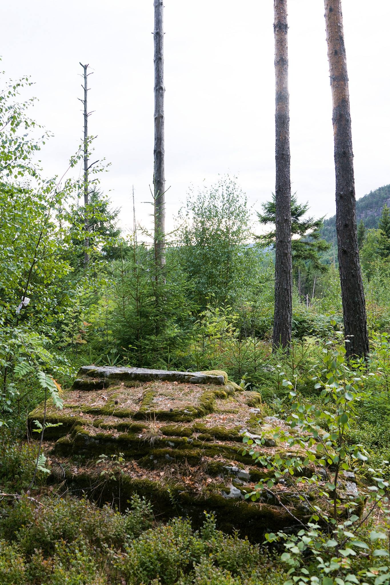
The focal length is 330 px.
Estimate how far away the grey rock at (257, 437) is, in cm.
347.3
